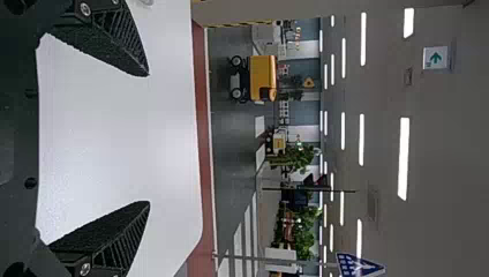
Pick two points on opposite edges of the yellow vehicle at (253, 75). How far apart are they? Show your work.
Physical span: about 73.4 cm
Opposite edges: (253, 55), (253, 100)
Apparent span = 100 - 55 = 45 px
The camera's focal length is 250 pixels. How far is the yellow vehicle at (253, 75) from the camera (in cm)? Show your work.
Depth = focal length * physical span / apparent span = 250 * 73.4 / 45 = 407.8 cm
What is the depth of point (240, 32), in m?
5.111
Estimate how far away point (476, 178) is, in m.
2.329
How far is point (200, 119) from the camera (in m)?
2.839
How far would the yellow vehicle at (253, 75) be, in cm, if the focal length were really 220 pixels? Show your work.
Depth = focal length * physical span / apparent span = 220 * 73.4 / 45 = 358.8 cm
